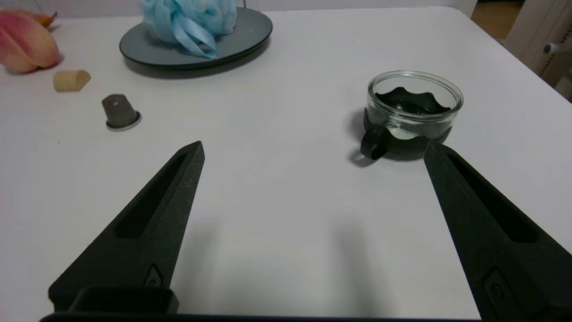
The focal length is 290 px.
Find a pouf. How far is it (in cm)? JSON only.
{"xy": [190, 17], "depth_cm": 39.2}
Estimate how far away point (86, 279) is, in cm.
6.6
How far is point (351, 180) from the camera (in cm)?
24.3
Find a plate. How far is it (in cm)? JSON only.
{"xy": [250, 31], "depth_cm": 48.0}
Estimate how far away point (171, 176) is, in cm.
10.3
